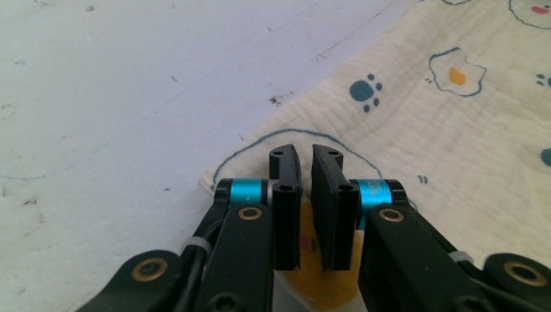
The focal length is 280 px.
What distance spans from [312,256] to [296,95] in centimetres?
8.6

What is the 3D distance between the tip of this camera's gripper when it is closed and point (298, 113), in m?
0.027

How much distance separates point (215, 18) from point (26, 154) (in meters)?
0.129

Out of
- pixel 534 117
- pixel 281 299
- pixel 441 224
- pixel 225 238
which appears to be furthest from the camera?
pixel 534 117

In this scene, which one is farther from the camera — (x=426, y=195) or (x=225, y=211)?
(x=426, y=195)

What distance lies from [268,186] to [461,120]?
4.28 inches

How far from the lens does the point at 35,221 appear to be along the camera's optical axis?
115 mm

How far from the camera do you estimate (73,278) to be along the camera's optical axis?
10.3 centimetres

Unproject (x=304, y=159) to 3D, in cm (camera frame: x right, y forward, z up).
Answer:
(1.1, 10.9, -0.1)

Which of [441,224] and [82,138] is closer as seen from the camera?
[441,224]

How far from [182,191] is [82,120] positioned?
0.071 m

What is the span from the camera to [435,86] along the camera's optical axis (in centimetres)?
14.5

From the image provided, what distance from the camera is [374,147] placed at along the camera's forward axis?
0.113 meters

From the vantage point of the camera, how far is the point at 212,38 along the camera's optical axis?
0.174 metres

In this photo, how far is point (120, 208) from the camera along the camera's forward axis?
117mm

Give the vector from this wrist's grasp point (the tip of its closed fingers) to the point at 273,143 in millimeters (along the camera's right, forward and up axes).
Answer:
(-10, 0, 12)

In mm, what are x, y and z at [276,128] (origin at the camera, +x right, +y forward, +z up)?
(0, 119, 12)

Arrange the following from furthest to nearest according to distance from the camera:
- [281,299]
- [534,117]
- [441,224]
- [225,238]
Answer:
[534,117] > [441,224] > [281,299] > [225,238]

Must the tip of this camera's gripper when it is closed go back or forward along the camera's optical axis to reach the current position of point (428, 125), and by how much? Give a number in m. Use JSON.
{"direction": "forward", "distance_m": 0.020}

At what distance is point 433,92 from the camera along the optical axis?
0.471 feet

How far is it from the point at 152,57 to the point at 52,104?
0.058 metres

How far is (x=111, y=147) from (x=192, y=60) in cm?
6.7

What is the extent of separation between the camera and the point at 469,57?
0.509 ft

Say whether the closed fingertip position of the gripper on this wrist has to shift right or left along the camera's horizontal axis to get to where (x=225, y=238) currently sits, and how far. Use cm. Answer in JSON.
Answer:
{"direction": "left", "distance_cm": 2.0}

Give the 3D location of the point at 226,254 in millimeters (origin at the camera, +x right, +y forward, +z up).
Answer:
(-10, 56, -20)

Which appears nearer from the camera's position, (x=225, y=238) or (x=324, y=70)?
(x=225, y=238)

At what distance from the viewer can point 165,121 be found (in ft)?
0.462
